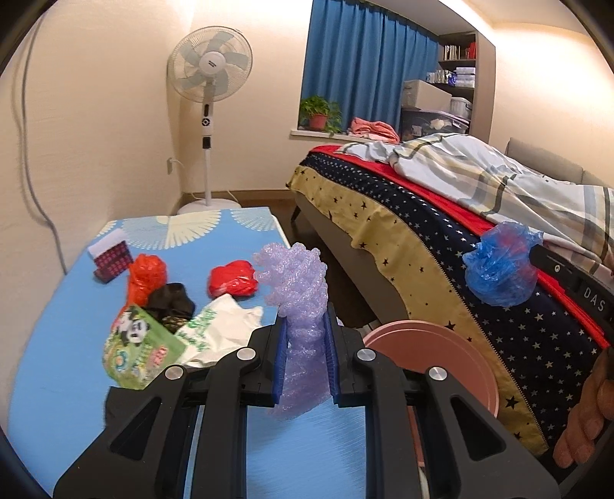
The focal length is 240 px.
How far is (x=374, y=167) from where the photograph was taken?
0.649 meters

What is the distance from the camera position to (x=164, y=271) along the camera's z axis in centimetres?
30.9

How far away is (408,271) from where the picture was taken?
0.469 m

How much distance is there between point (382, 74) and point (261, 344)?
2.689m

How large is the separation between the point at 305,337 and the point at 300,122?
1859 millimetres

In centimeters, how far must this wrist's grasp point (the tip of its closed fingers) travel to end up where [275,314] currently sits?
18.4

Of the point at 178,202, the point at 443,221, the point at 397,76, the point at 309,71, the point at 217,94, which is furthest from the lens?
the point at 397,76

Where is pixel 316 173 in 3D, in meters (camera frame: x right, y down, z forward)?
(0.036, -0.333, 0.985)

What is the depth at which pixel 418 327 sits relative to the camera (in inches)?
14.07

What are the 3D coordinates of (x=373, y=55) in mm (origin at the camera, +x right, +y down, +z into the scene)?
(671, -1986, 1729)

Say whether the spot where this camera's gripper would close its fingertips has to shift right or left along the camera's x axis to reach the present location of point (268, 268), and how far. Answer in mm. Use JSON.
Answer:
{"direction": "left", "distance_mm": 19}

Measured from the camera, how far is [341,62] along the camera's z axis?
1748mm

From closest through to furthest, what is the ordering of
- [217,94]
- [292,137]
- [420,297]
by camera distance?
[420,297], [217,94], [292,137]

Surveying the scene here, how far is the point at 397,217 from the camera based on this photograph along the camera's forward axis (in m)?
0.496

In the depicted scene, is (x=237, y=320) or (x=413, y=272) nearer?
(x=237, y=320)

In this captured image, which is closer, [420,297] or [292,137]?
[420,297]

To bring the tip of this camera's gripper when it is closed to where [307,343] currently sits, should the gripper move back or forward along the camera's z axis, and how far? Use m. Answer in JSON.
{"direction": "back", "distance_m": 0.021}

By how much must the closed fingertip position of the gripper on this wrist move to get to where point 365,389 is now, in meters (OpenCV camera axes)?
(0.018, 0.008, -0.068)

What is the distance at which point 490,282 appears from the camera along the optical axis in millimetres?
162

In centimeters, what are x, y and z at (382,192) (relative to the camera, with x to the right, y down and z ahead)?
(18.5, -14.4, 55.3)

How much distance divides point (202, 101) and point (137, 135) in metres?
0.524

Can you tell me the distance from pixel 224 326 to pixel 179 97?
147.6 centimetres

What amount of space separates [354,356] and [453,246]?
1.151 ft

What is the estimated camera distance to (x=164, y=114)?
0.869 m

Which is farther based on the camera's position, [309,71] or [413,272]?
[309,71]

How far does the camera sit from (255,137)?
4.543 ft

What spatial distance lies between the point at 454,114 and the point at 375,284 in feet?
8.116
